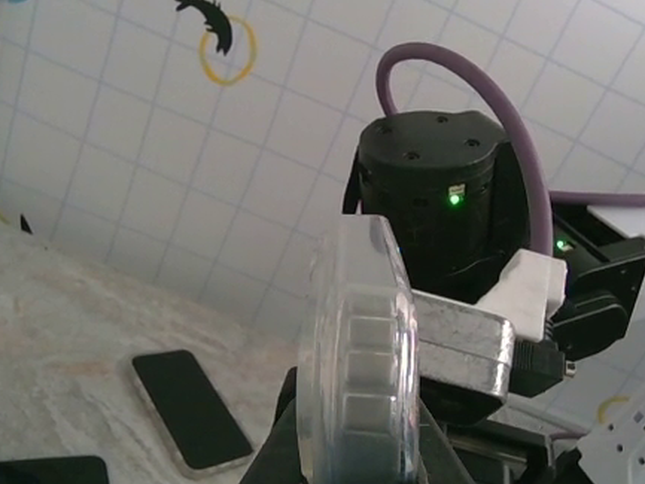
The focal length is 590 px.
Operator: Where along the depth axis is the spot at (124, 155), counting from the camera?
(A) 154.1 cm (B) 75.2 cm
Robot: B
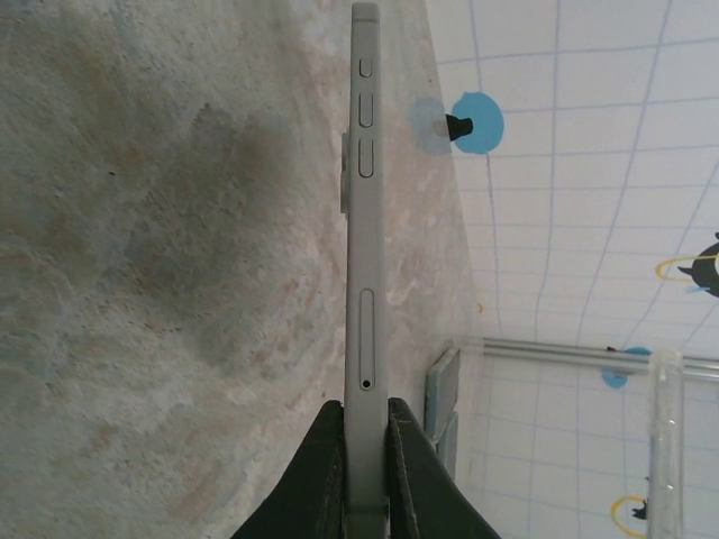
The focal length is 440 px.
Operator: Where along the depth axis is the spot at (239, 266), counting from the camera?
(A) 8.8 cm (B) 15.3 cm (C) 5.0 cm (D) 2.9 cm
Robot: B
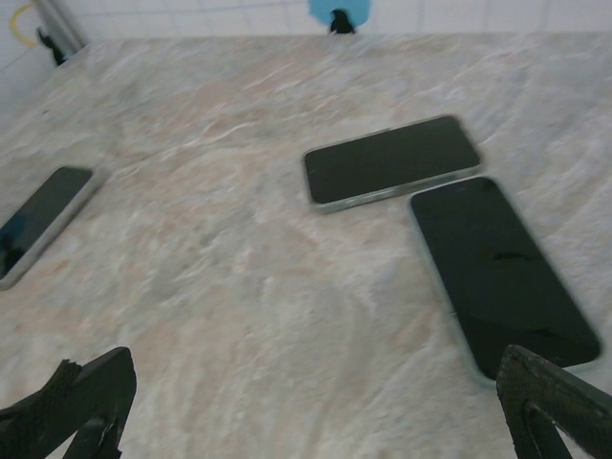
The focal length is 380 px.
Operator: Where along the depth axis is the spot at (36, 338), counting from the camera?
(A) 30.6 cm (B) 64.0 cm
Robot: A
